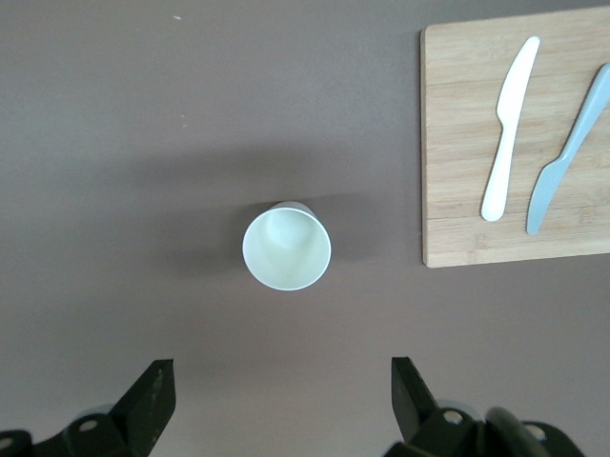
1. Along the approach axis, how far is the cutting board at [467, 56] ahead of the jaws? Answer in inches. A rough figure will do.
8 in
2. Is the white knife at [516, 83] or the cup nearer my end effector?
the cup
3. Give the two-axis move, ignoring depth, that centers the gripper on the cutting board. Answer in inches. A rough figure will do.
right 6 in, up 8 in
